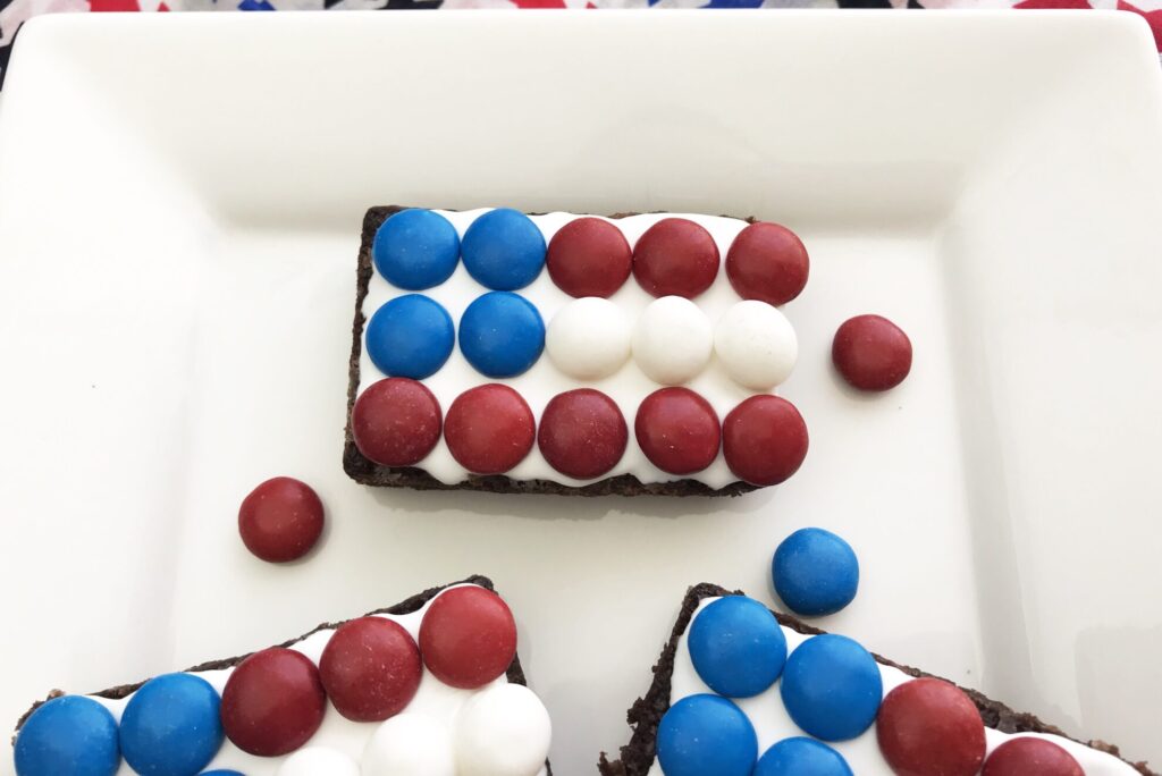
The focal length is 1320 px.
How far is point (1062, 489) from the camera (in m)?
0.185
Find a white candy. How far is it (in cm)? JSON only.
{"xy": [673, 340], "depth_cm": 18.2}
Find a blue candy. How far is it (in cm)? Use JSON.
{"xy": [832, 686], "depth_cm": 16.7}
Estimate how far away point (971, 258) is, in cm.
20.3
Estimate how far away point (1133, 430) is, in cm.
18.2
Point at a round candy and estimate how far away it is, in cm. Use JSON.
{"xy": [274, 701], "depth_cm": 16.6}
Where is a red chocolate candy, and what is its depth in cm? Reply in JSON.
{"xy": [371, 669], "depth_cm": 16.7}
